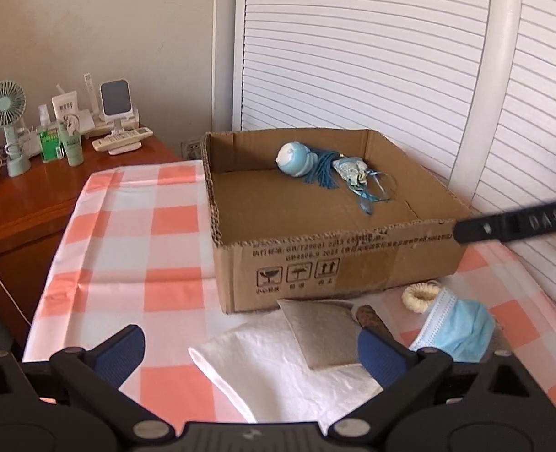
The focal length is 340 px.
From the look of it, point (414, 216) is 15 in from the camera.
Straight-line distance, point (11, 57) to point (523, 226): 38 in.
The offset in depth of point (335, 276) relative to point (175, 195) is -6 in.
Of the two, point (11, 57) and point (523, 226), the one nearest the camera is point (523, 226).
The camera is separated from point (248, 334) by 9 in.
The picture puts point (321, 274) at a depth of 11 in.
